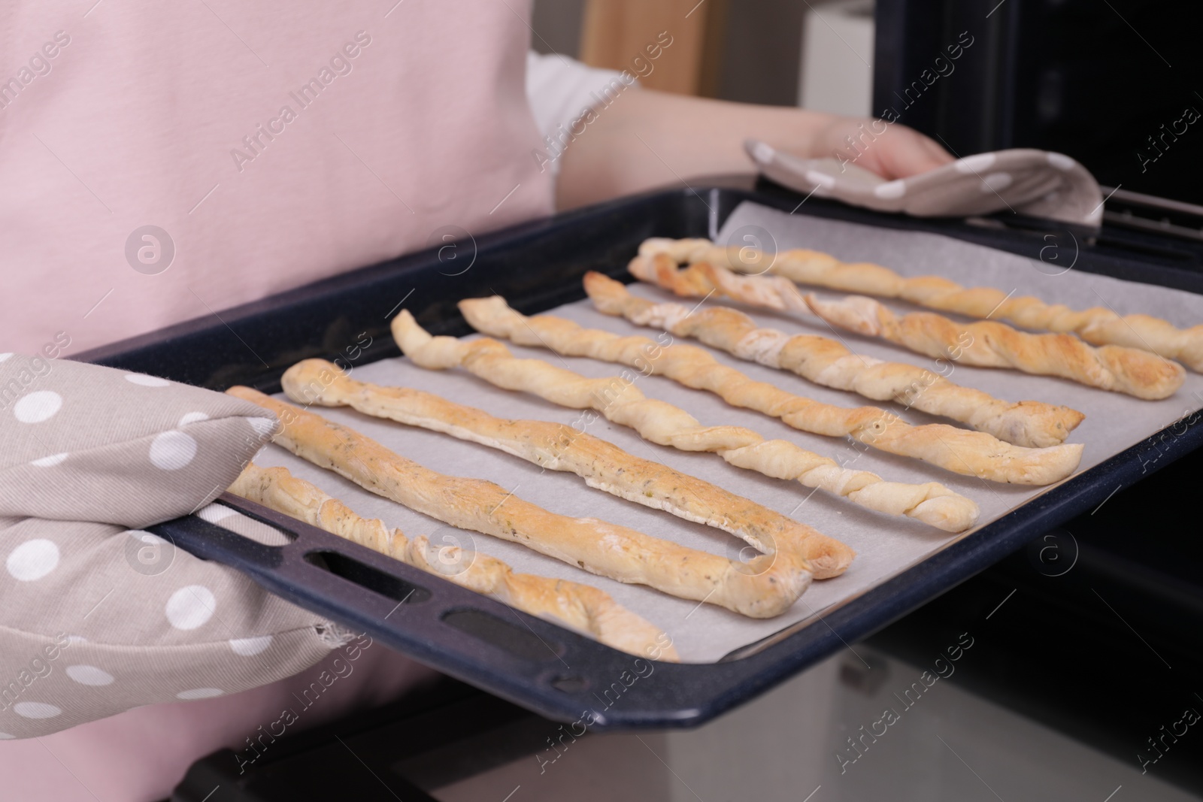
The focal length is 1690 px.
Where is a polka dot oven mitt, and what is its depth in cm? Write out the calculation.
Pixel: (947, 184)
Endpoints: (757, 167), (1101, 194)
Size in pixels = √((1101 − 757)² + (194 − 167)²) = 345 px
Physical size ≈ 16.0 cm
Depth = focal length × physical size / size in pixels = 1690 × 16.0 / 345 = 78.4 cm
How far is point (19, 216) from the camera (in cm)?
67.1
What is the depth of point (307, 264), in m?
0.751
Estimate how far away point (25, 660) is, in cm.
55.0
